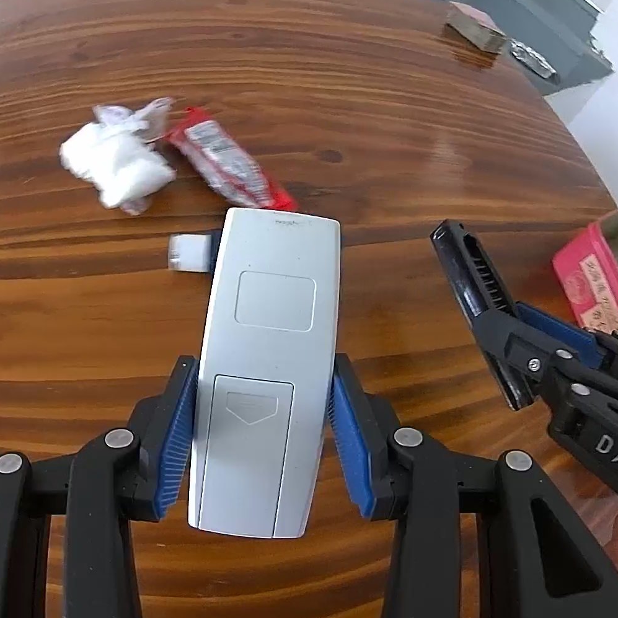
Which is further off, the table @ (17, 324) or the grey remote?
table

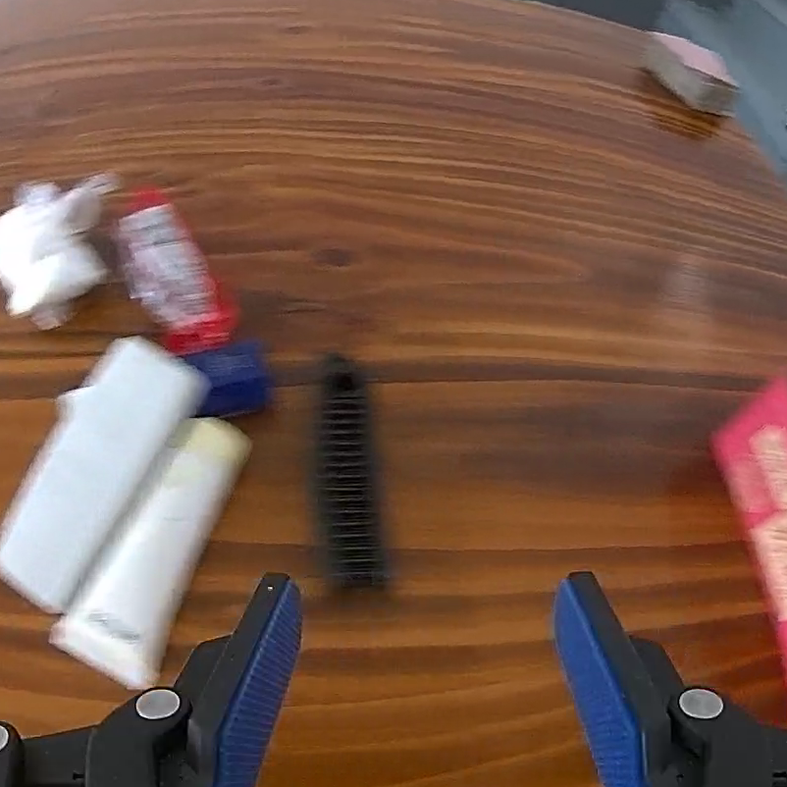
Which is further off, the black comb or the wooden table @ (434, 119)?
wooden table

